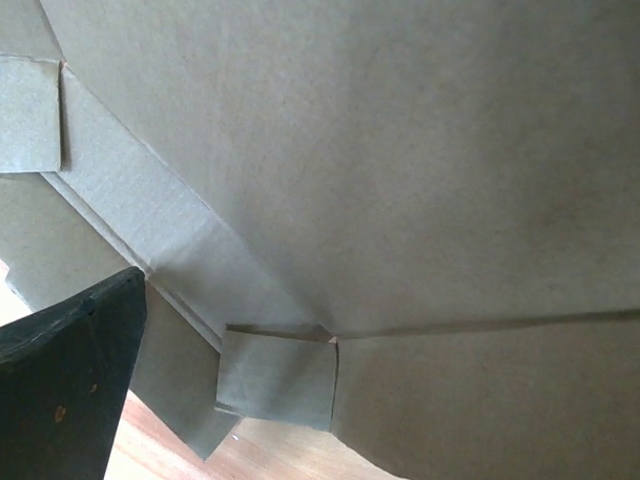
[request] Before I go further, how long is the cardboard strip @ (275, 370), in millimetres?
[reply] 39 mm
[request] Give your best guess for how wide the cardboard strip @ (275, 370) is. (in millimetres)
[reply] 26 mm
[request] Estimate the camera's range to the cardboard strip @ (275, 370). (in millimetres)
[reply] 147 mm
